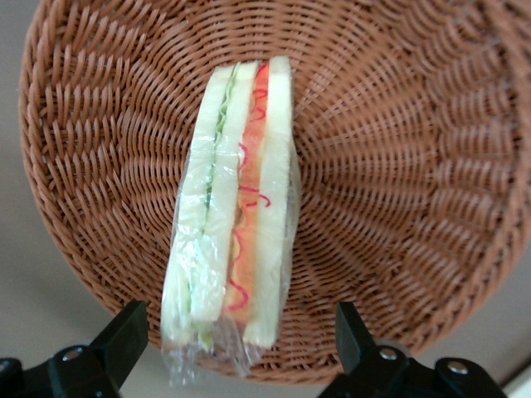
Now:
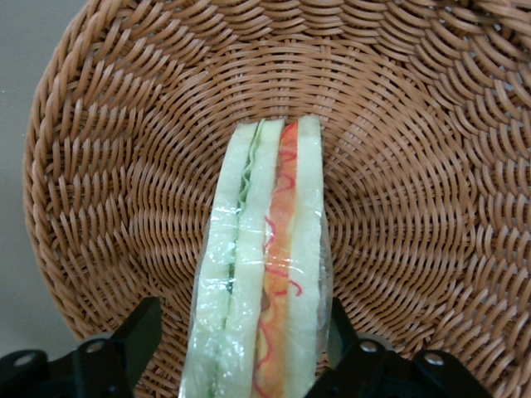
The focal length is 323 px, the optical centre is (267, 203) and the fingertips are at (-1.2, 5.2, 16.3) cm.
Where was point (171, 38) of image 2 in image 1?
out of view
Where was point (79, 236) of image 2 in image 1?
[74, 180]
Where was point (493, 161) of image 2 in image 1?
[449, 97]
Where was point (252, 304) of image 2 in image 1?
[226, 213]
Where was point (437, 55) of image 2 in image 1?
out of view
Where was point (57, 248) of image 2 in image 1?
[54, 189]
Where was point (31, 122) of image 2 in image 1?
[24, 66]
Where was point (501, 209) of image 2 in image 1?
[457, 143]
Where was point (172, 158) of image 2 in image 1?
[157, 105]
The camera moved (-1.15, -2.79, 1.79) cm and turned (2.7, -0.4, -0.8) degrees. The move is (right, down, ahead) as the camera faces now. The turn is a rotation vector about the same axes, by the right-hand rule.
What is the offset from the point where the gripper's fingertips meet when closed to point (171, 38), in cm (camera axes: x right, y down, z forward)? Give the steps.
Match in image 1: out of view, so can't triangulate
Depth by eye: about 16.7 cm
Right of the camera = (x - centre x) * depth / focal length = (171 - 267) * 16.7 / 323 = -5.0 cm
Down from the camera = (y - centre y) * depth / focal length = (38 - 203) * 16.7 / 323 = -8.5 cm
Offset = (right, down, depth) - fingertips = (-5.0, -8.5, 16.7) - (-1.2, 5.2, 16.3) = (-3.8, -13.7, 0.4) cm
Between the fingers? no
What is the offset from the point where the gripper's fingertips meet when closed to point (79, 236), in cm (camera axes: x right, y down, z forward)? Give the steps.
Match in image 1: (74, 180)
Lens distortion: small
With the camera's turn undone = (74, 180) rotated by (-2.7, 0.4, 0.8) degrees = (78, 193)
Shift in y = 193 - 236 = -43 px
Pixels from centre = 193 - 203 = -10 px
Depth = (focal length * move down - pixels from centre * move ahead) / shift = (323 * (-2.79) - (-10) * 1.79) / (-43) = (-901.17 - (-17.9)) / (-43) = -883.27 / (-43) = 20.5 cm
Right of the camera: about -12.1 cm
Down from the camera: about 2.1 cm
Offset = (right, down, depth) - fingertips = (-12.1, 2.1, 20.5) - (-1.2, 5.2, 16.3) = (-10.9, -3.1, 4.2) cm
Between the fingers? no
